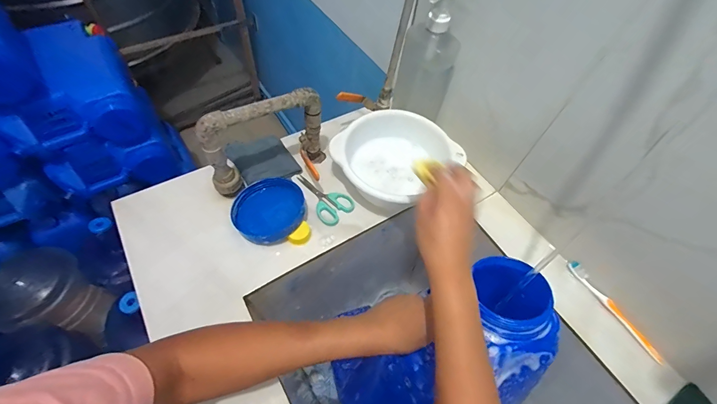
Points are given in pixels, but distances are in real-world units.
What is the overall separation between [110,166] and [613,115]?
1.241 m

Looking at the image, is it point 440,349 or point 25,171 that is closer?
point 440,349

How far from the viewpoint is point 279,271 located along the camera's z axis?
515mm

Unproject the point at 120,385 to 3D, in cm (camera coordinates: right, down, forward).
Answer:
(-18.5, 14.3, 25.1)

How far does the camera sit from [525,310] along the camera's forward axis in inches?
17.25

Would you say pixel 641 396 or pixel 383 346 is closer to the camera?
pixel 383 346

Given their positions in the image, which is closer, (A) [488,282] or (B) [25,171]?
(A) [488,282]

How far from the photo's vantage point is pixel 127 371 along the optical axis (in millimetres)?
264

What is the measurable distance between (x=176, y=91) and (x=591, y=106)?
2210 mm

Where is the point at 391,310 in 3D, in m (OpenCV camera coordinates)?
(0.040, 0.133, 0.397)

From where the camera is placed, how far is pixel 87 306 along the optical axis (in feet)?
3.639

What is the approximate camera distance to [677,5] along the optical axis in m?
0.325

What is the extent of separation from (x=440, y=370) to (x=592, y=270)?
379 mm

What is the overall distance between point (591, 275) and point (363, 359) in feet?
1.327

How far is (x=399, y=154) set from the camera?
2.017 ft

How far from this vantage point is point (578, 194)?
492 millimetres

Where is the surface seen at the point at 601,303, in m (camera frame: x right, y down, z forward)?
(0.387, 0.162, 0.515)

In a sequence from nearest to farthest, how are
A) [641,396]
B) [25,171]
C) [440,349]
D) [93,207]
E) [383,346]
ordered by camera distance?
[440,349]
[383,346]
[641,396]
[25,171]
[93,207]

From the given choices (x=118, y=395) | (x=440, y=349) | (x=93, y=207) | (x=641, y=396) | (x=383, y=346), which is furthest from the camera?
(x=93, y=207)

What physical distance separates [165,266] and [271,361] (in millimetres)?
289

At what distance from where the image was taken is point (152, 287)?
0.502 m

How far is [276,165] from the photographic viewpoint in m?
0.606

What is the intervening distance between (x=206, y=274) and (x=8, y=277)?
1.021 meters
